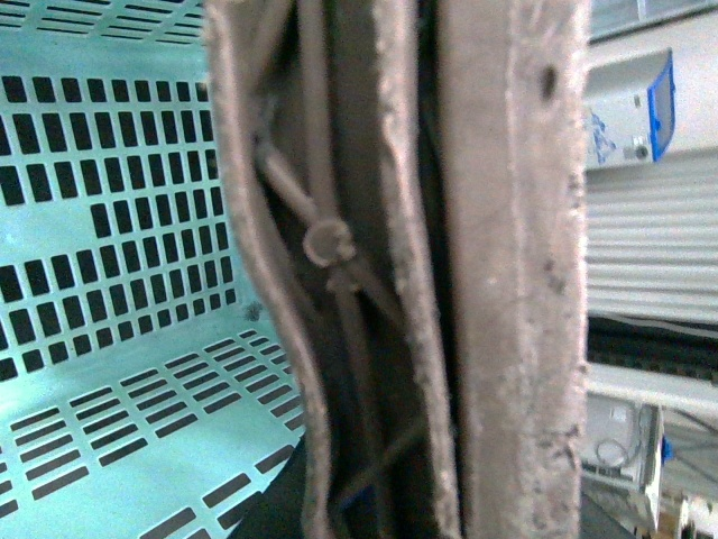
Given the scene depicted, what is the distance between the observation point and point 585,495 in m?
0.062

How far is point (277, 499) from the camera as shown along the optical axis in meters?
0.060
